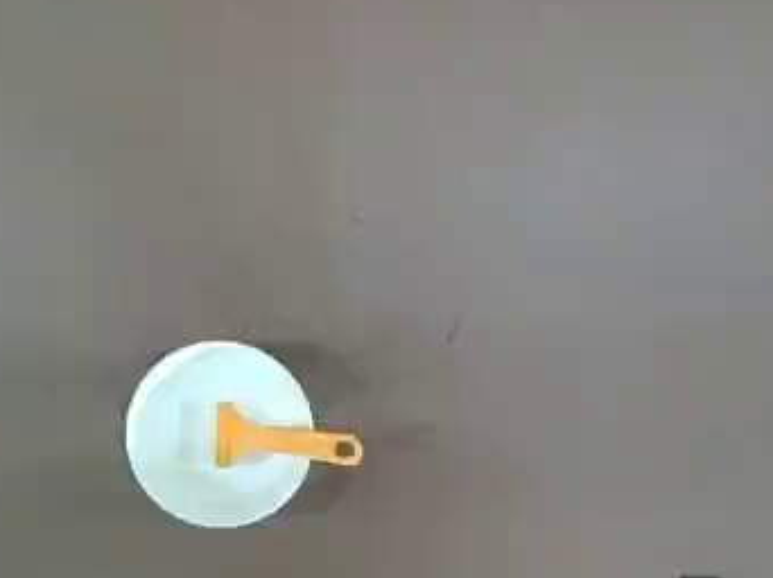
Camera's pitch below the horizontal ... 85°
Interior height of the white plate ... 0.040 m
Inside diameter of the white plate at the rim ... 0.108 m
